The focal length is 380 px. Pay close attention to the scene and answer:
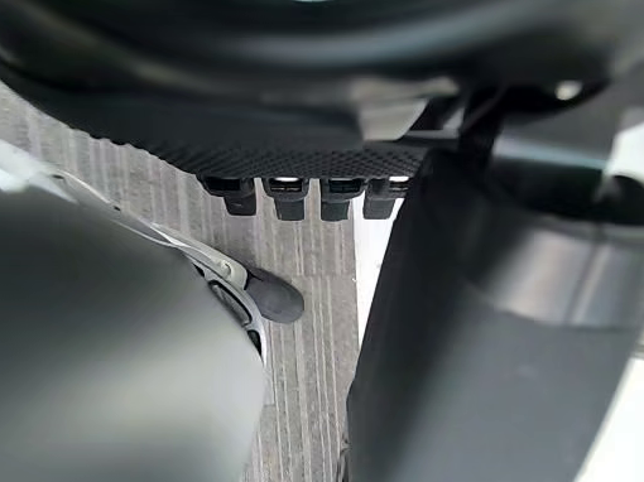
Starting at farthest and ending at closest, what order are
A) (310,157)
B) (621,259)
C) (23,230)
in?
(23,230), (310,157), (621,259)

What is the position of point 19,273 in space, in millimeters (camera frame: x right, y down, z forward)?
(-92, 10, 112)

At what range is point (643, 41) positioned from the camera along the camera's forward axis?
0.146ft

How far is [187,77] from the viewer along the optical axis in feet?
0.16

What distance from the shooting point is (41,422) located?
3.73 inches

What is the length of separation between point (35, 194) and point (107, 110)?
4.34 inches

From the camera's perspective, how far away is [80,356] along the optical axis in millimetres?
111

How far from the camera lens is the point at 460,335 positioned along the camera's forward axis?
0.147 ft

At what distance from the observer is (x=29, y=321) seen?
0.11 meters

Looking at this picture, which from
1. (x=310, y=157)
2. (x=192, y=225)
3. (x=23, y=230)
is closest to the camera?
(x=310, y=157)

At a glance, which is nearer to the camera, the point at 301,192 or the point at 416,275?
the point at 416,275

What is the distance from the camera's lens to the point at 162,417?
0.407 feet

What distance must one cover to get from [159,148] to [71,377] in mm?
80

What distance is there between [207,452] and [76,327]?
58mm

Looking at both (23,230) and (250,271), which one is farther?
(250,271)

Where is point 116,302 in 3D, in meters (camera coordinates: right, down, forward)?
(-0.074, 0.022, 0.133)

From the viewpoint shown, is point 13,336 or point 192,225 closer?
point 13,336

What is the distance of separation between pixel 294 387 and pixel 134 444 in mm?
534

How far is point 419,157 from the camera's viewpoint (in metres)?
0.07

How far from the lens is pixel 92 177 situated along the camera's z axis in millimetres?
571

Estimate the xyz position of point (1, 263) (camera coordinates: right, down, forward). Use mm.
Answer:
(-94, 7, 109)

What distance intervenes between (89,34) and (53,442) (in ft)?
0.34
